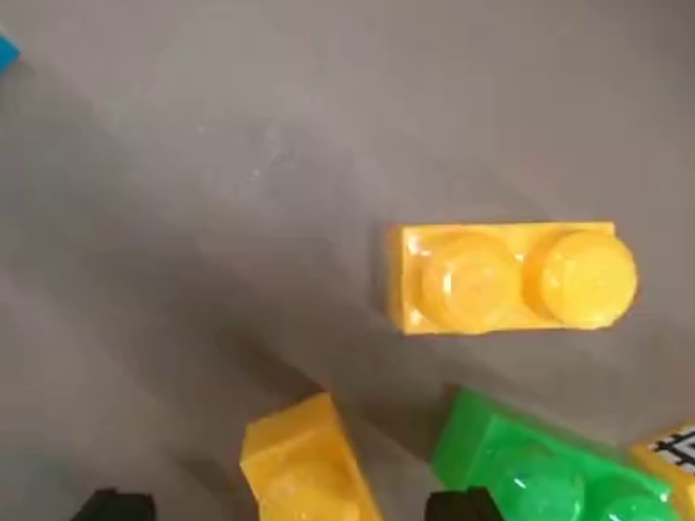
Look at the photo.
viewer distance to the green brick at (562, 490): 16.6 cm
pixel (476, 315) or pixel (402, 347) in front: Pixel (476, 315)
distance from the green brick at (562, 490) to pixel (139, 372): 13.7 cm
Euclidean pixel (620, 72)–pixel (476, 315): 11.5 cm
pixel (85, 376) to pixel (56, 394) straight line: 1.2 cm
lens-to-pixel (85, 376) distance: 20.6 cm
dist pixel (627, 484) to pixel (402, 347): 8.1 cm
